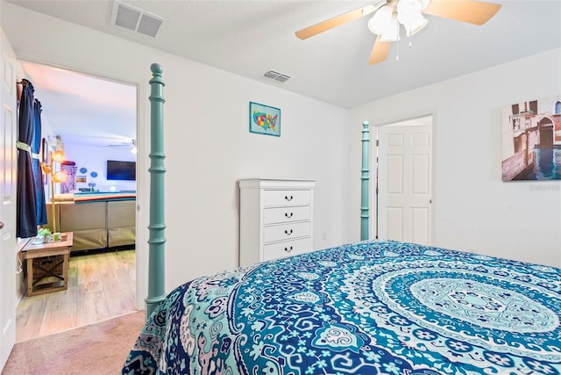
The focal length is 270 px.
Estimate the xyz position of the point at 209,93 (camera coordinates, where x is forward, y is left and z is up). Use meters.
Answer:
(2.67, 0.71, 0.93)

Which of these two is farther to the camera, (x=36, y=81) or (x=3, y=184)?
(x=36, y=81)

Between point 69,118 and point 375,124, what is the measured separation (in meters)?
5.46

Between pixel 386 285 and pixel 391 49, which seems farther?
pixel 391 49

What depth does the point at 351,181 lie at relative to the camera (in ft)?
13.2

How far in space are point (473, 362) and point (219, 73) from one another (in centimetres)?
286

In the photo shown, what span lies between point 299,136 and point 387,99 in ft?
4.15

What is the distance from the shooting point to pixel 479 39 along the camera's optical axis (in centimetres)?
220

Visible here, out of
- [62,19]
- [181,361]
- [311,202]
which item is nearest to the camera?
[181,361]

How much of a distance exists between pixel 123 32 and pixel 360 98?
277cm

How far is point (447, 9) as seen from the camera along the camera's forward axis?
1.45 meters

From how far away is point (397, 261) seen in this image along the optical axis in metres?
1.20

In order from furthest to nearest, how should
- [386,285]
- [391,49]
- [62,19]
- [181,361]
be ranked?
1. [391,49]
2. [62,19]
3. [386,285]
4. [181,361]

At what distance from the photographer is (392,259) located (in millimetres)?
1229

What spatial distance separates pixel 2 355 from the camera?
4.86 feet

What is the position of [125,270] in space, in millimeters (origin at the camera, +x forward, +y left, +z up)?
(3318, 1896, -1020)

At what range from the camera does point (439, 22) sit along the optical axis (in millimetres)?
1960

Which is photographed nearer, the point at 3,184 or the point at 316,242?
the point at 3,184

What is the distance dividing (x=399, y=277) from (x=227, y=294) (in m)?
0.61

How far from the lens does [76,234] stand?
3.91 m

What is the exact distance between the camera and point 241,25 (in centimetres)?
203

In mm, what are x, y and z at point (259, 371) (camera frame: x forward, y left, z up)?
(527, 40, -356)

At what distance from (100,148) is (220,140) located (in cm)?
786
